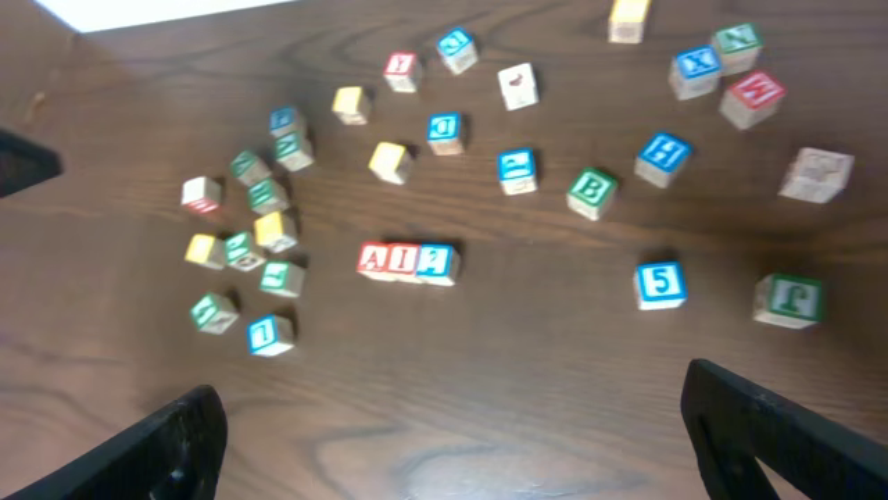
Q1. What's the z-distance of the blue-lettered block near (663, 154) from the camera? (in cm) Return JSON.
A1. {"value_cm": 37}

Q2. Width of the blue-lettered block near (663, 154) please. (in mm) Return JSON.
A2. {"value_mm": 32}

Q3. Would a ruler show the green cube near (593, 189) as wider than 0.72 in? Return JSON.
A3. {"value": true}

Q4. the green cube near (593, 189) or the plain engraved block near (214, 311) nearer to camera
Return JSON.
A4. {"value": "green cube"}

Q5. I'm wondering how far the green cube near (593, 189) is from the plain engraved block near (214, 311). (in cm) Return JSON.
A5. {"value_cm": 39}

